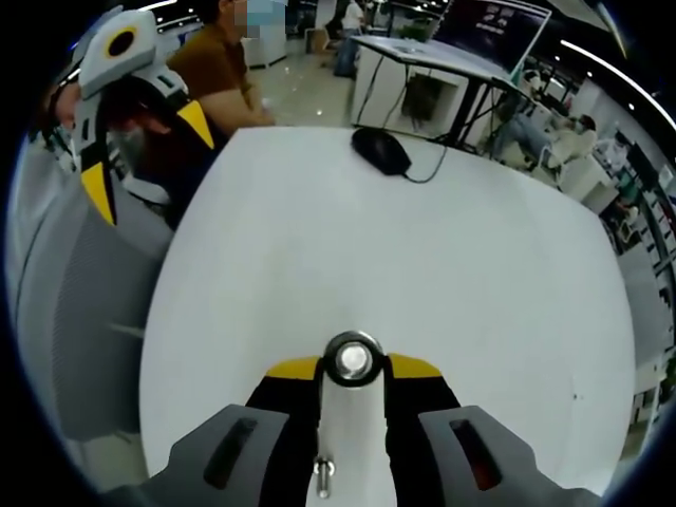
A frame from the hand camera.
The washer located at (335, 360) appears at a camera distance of 12.5 cm.
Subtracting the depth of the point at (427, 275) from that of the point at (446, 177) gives 8.8 cm.
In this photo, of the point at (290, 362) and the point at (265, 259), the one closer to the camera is the point at (290, 362).
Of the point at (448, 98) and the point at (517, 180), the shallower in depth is the point at (517, 180).
